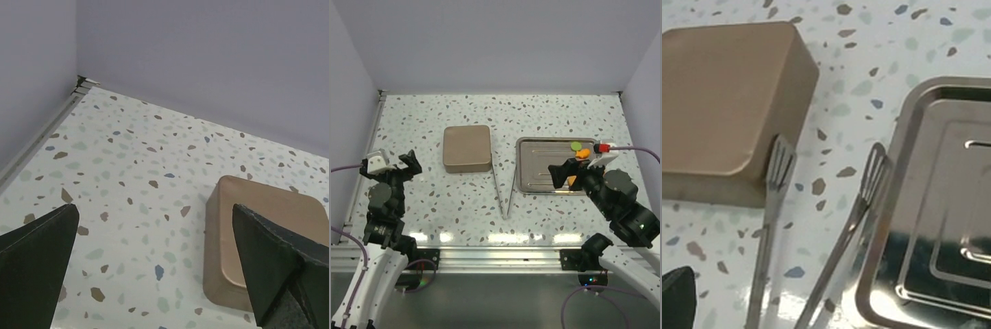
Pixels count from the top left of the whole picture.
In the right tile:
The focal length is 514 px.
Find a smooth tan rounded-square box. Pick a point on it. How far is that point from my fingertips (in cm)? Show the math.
Where the fingertips would meet: at (841, 281), depth ≈ 14.9 cm
Smooth tan rounded-square box: at (713, 95), depth ≈ 50.4 cm
Ahead = object depth − fingertip depth = 50.4 − 14.9 = 35.5 cm
Right of the fingertips ≈ -13.0 cm
Down from the fingertips ≈ -14.1 cm
Straight-line distance = √(ahead² + right² + down²) = √(35.5² + (-13.0)² + (-14.1)²) = 40.3 cm
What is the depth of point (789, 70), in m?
0.50
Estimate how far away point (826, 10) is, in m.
0.60
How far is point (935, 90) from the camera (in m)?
0.49
